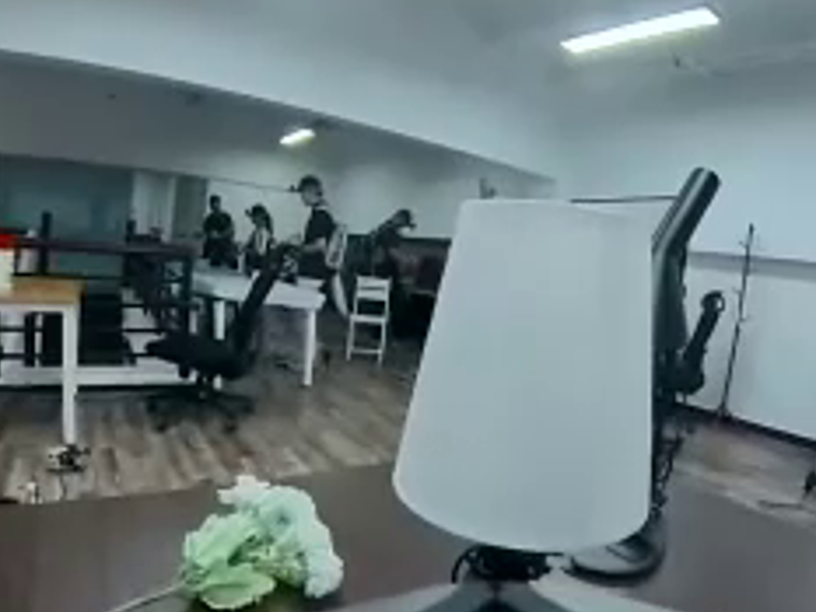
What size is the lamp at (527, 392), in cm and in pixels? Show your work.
Physical size ≈ 17.1 cm
Edge pixels: (517, 548), (541, 199)
Apparent size = √((541 - 517)² + (548 - 199)²) = 350 px
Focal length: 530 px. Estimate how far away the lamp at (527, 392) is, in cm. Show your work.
Depth = focal length × physical size / apparent size = 530 × 17.1 / 350 = 25.9 cm
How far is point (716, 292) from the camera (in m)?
3.835
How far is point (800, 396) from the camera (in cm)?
356.4
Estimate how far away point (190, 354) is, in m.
2.808
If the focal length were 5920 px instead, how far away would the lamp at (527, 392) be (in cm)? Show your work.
Depth = focal length × physical size / apparent size = 5920 × 17.1 / 350 = 289.2 cm
